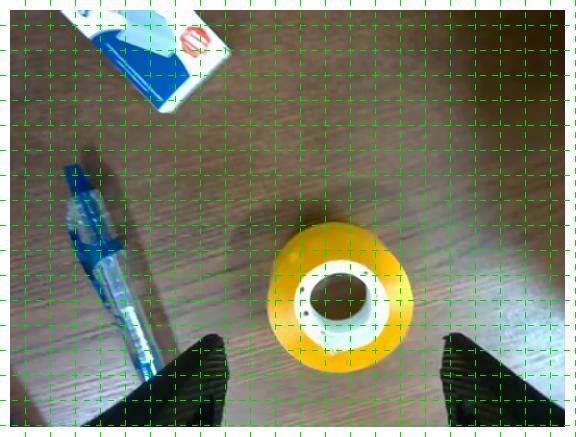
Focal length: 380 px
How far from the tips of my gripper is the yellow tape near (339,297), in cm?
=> I estimate 6 centimeters.
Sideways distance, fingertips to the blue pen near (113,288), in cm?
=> Looks like 8 centimeters to the left.
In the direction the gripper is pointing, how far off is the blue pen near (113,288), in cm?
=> 4 centimeters more.
